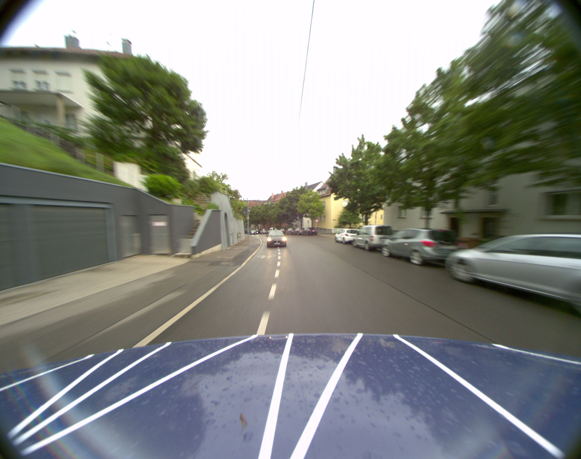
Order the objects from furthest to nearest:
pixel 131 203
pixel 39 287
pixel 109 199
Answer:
pixel 131 203
pixel 109 199
pixel 39 287

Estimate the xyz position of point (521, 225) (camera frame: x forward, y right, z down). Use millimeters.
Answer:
(10205, 11500, -312)

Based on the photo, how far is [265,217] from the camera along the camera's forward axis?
67778mm

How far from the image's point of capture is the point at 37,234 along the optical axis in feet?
19.7

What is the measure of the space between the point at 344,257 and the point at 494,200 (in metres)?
10.3

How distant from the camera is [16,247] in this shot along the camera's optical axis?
5.50m

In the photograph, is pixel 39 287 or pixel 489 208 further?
pixel 489 208

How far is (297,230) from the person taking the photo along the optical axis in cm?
4209

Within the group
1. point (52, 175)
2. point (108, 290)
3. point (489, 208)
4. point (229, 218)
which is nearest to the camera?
point (108, 290)

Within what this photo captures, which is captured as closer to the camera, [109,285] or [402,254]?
[109,285]

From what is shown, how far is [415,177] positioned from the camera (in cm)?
1257

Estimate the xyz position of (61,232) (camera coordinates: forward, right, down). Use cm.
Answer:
(660, -747, 2)

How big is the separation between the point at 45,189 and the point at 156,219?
3.96 meters

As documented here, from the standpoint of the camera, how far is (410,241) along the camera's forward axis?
9075mm

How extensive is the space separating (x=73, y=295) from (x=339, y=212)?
37.2 metres

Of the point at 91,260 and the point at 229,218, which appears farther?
the point at 229,218

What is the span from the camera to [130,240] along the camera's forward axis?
962cm

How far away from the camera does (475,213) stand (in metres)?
12.3

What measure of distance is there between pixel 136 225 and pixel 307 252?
9.53m

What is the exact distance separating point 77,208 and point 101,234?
1304 millimetres

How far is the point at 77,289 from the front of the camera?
565cm

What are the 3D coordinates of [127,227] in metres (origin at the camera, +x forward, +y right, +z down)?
(9.38, -7.53, -0.18)

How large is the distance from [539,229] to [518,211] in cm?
127
